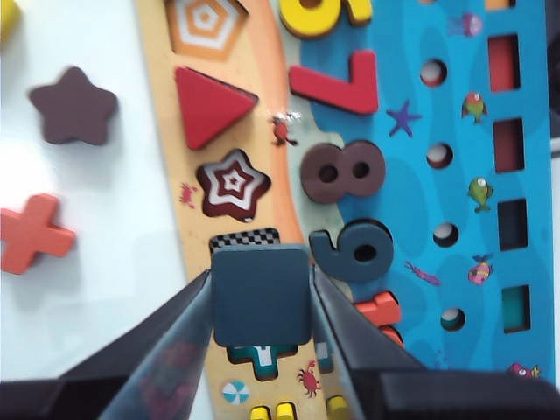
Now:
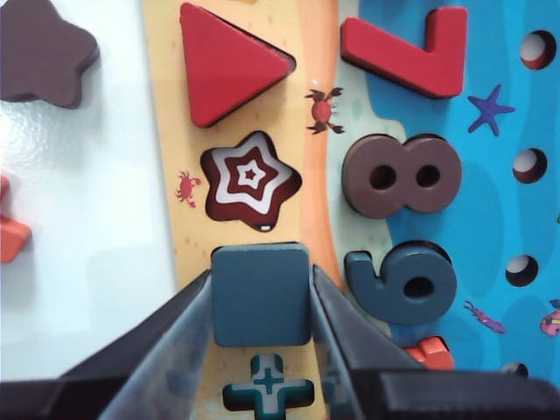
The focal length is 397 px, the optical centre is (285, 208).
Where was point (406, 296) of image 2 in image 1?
[356, 260]
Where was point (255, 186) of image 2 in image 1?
[237, 189]
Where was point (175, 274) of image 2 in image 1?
[182, 257]
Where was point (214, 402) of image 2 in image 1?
[220, 358]
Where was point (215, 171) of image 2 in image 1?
[207, 180]
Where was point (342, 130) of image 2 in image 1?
[297, 143]
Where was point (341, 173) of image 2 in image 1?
[300, 174]
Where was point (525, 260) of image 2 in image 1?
[448, 227]
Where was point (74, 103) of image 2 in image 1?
[103, 141]
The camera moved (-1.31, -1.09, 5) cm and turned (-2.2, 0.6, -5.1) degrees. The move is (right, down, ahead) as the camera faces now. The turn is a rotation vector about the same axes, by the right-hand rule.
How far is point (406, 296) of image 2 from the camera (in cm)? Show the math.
In image 1: (356, 260)
Lens distortion: small
Without the rotation = (356, 260) rotated by (2.2, -0.6, 5.1) degrees = (347, 250)
Parallax in x = 347 − 406 = -59 px
Pixels from centre = 347 − 285 = 62 px
Depth = (focal length × move right − pixels from centre × move ahead) ÷ parallax = (397 × (-1.31) − 62 × 5) ÷ (-59) = (-520.07 − 310) ÷ (-59) = -830.07 ÷ (-59) = 14.1 cm
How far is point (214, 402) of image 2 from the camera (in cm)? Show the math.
In image 1: (220, 358)
Lens distortion: small
Without the rotation = (220, 358) rotated by (2.2, -0.6, 5.1) degrees = (204, 335)
Parallax in y = 335 − 402 = -67 px
Pixels from centre = 335 − 208 = 127 px
Depth = (focal length × move down − pixels from centre × move ahead) ÷ parallax = (397 × (-1.09) − 127 × 5) ÷ (-67) = (-432.73 − 635) ÷ (-67) = -1067.73 ÷ (-67) = 15.9 cm
